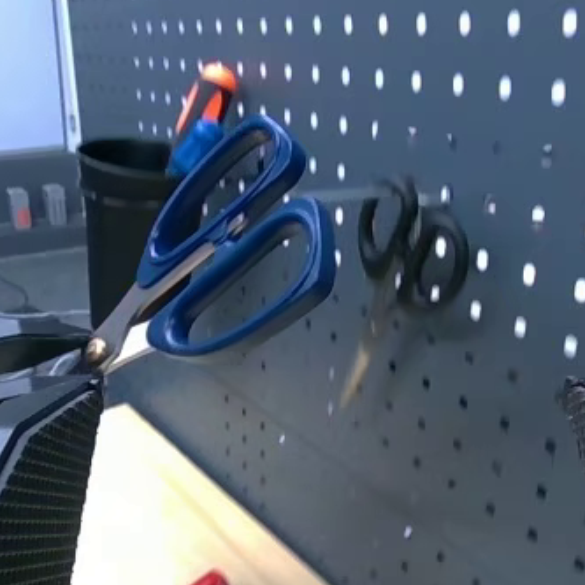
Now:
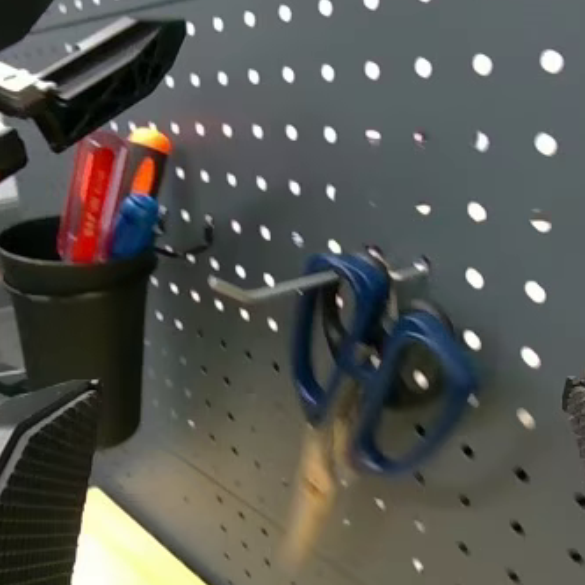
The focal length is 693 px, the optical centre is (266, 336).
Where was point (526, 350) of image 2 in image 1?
[527, 267]
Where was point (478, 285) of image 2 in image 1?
[491, 209]
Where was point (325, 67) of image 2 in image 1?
[378, 19]
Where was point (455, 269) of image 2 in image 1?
[473, 195]
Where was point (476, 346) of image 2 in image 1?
[484, 267]
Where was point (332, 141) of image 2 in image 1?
[378, 84]
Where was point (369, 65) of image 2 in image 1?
[416, 19]
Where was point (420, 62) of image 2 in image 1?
[459, 18]
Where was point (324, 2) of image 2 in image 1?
out of view
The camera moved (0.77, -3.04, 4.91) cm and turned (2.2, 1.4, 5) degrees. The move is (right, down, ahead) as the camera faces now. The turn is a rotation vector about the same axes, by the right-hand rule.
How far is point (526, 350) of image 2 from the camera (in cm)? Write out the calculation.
Match in image 1: (527, 267)
Lens distortion: small
Corrected for the turn = (527, 267) rotated by (-2.2, -1.4, -5) degrees = (501, 273)
Shift in y = 273 - 350 = -77 px
Pixels from centre = 273 - 336 = -63 px
Depth = (focal length * move down - pixels from centre * move ahead) / shift = (693 * (-3.04) - (-63) * 4.91) / (-77) = (-2106.72 - (-309.33)) / (-77) = -1797.39 / (-77) = 23.3 cm
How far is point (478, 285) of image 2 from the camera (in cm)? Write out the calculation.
Match in image 1: (491, 209)
Lens distortion: small
Corrected for the turn = (491, 209) rotated by (-2.2, -1.4, -5) degrees = (460, 219)
Shift in y = 219 - 285 = -66 px
Pixels from centre = 219 - 336 = -117 px
Depth = (focal length * move down - pixels from centre * move ahead) / shift = (693 * (-3.04) - (-117) * 4.91) / (-66) = (-2106.72 - (-574.47)) / (-66) = -1532.25 / (-66) = 23.2 cm
